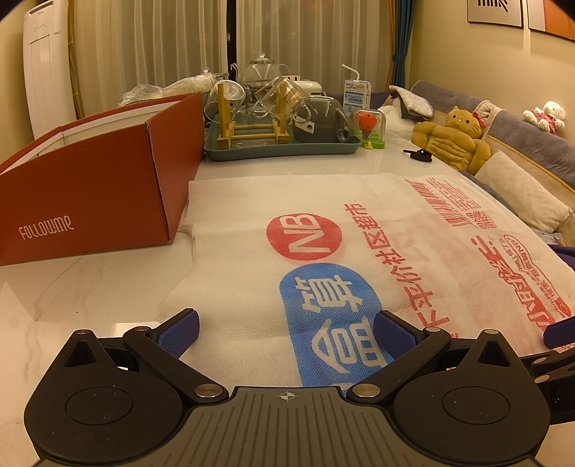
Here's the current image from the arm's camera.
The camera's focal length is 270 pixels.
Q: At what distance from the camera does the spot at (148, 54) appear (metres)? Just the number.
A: 1.254
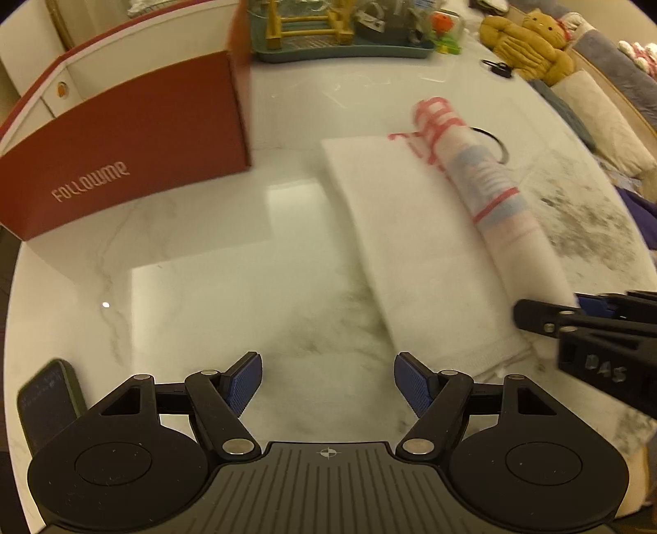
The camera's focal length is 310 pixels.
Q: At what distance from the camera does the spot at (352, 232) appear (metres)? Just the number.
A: 0.204
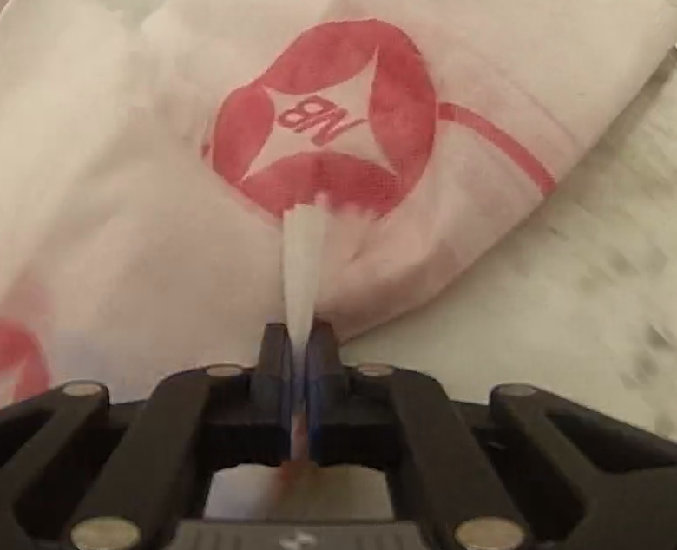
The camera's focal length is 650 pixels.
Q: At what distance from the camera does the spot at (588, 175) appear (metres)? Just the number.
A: 0.172
